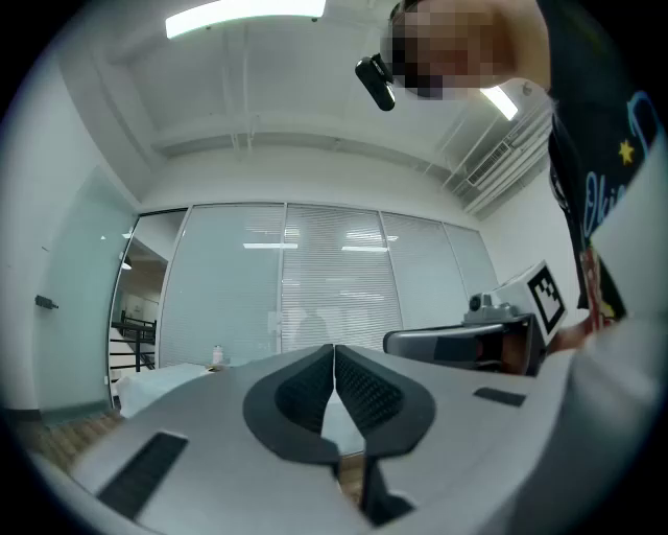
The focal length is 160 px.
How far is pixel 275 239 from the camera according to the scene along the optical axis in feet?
4.690

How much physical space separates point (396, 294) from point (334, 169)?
1754 millimetres

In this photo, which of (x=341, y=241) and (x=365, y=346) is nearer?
(x=365, y=346)

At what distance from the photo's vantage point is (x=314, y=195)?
1689 millimetres

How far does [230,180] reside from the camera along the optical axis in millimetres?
1580

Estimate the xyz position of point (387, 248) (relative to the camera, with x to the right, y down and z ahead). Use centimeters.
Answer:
(57.2, -20.7, 162.5)

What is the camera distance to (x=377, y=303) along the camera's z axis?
4.535 ft

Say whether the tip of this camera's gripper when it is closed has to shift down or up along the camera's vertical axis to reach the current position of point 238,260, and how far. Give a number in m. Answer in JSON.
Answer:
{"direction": "up", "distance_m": 0.115}

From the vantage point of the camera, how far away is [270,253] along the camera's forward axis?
137.2 cm

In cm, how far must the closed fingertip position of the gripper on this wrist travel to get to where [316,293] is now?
123.2

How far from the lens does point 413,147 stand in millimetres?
1859

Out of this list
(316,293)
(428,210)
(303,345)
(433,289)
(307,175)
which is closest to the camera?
(303,345)

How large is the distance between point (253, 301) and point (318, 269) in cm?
62.7

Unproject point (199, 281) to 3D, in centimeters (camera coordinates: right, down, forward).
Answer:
(-119.6, 12.6, 115.2)

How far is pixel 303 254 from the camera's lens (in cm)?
142.8

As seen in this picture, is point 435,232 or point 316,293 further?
point 435,232

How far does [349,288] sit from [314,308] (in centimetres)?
35.0

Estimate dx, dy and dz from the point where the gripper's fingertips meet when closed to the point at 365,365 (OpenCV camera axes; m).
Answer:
(0.010, 0.001, -0.031)

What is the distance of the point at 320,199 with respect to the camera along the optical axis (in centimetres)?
168.5

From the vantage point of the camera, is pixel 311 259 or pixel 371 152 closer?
pixel 311 259

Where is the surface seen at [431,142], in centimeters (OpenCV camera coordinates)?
(146.5, -188.0, 177.1)

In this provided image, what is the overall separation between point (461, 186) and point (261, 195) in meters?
3.322

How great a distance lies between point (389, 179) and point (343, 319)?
206.4 centimetres

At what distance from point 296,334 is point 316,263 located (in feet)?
2.075

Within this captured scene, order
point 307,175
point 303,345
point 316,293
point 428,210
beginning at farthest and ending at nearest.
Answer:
point 428,210 > point 307,175 > point 316,293 > point 303,345

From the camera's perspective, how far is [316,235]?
1.528 metres

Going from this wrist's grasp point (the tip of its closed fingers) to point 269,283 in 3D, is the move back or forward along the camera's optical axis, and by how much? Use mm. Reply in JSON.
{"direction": "forward", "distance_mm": 1164}
